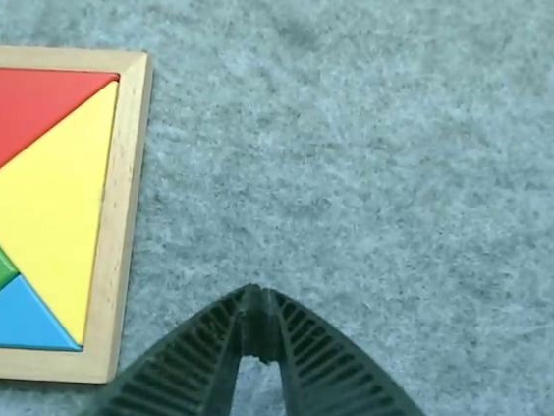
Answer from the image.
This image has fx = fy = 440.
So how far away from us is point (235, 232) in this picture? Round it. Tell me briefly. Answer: About 16 centimeters.
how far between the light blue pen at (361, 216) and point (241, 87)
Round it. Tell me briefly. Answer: I don't see any light blue pen in this image.
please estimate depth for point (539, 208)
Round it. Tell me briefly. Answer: Depth: 16 centimeters.
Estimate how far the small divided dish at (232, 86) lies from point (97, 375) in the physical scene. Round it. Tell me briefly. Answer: There isn't a small divided dish in this view.
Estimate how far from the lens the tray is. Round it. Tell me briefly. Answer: Around 16 centimeters.
